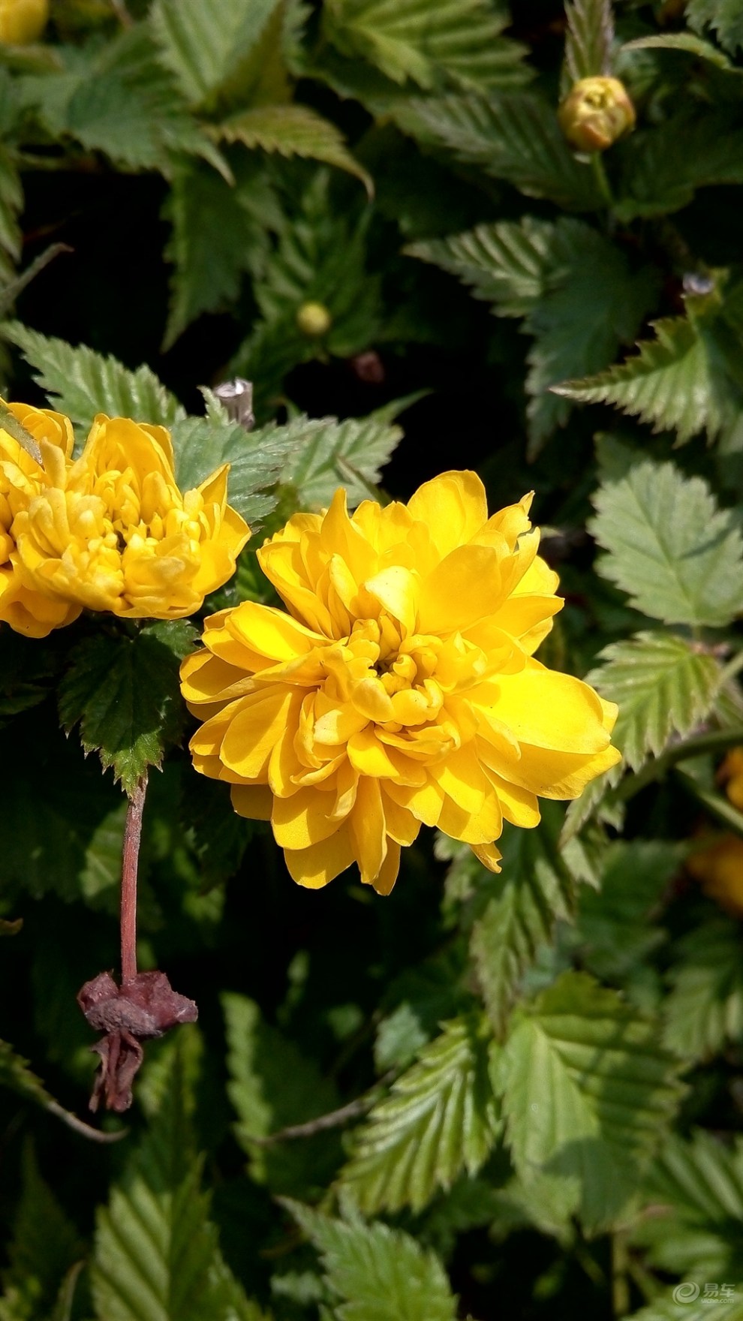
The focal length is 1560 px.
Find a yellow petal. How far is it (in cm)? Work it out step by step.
Location: (551, 711)
Endpoints: (497, 686), (609, 737)
Size in pixels = sqrt((609 - 497)^2 + (737 - 686)^2) = 123 px
Actual size: about 1.3 cm
Depth = focal length * actual size / size in pixels = 1560 * 1.3 / 123 = 16.5 cm
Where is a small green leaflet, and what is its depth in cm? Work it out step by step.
Location: (586, 1094)
Endpoints: (570, 973), (602, 1226)
Size in pixels = sqrt((602 - 570)^2 + (1226 - 973)^2) = 255 px
Actual size: about 3.7 cm
Depth = focal length * actual size / size in pixels = 1560 * 3.7 / 255 = 22.6 cm
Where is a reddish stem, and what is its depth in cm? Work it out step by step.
Location: (130, 881)
Endpoints: (124, 985), (143, 776)
Size in pixels = sqrt((143 - 124)^2 + (985 - 776)^2) = 210 px
Actual size: about 2.1 cm
Depth = focal length * actual size / size in pixels = 1560 * 2.1 / 210 = 15.6 cm
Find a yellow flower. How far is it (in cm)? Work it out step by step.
Location: (395, 686)
Endpoints: (213, 777), (554, 594)
Size in pixels = sqrt((554 - 213)^2 + (777 - 594)^2) = 387 px
Actual size: about 3.9 cm
Depth = focal length * actual size / size in pixels = 1560 * 3.9 / 387 = 15.7 cm
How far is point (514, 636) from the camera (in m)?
0.161
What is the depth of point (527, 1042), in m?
0.225
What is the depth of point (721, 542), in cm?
22.0
